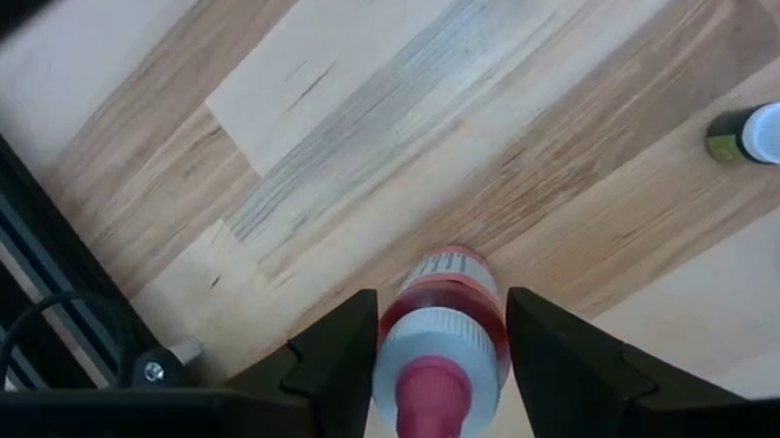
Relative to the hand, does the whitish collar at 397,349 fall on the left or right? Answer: left
